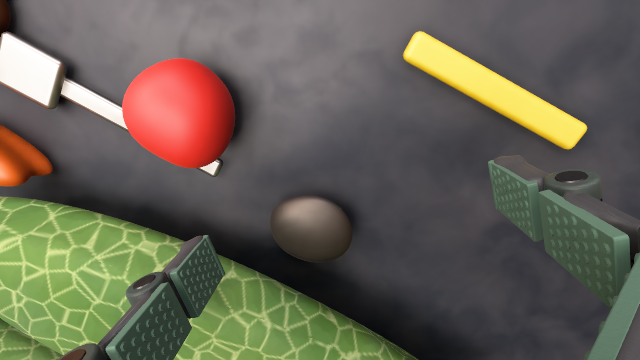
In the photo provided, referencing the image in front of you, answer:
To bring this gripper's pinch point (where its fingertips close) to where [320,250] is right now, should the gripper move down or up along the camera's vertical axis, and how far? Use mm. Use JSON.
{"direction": "down", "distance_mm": 26}

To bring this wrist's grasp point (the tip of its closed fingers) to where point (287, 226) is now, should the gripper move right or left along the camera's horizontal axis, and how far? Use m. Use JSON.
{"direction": "left", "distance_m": 0.034}

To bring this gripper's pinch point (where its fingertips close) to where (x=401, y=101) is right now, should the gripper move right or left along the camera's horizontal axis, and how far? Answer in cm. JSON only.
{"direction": "right", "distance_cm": 3.8}

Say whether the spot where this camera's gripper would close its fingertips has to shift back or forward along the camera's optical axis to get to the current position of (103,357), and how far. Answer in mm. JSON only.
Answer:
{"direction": "back", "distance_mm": 60}

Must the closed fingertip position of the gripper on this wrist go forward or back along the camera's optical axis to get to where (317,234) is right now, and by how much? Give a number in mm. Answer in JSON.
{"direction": "forward", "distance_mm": 53}

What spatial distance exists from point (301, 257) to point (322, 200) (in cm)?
4.7

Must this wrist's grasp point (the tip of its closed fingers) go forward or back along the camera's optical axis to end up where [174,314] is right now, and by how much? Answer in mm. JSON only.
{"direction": "back", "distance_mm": 33}

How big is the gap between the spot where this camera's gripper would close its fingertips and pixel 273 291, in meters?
0.075

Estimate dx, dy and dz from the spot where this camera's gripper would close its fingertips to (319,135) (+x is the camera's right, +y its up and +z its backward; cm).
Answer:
(-1.3, 5.0, -5.6)

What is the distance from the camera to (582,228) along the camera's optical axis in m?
0.096

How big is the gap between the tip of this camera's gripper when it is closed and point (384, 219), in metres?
0.080

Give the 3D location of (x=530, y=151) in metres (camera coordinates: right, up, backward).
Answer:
(0.134, 0.018, -0.219)

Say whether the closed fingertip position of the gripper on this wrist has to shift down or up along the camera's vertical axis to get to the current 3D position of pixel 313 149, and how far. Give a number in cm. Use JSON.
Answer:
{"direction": "up", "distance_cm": 4.1}

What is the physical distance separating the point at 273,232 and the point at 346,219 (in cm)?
5.1

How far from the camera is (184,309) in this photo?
0.151 metres

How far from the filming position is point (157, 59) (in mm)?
215

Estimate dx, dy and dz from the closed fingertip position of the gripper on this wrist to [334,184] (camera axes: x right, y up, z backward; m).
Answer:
(-0.003, 0.017, -0.067)

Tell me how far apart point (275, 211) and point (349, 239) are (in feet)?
0.173

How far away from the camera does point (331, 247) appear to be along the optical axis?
22.8 centimetres

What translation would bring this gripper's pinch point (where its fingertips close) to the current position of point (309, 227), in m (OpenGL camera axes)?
(-0.019, -0.010, -0.052)
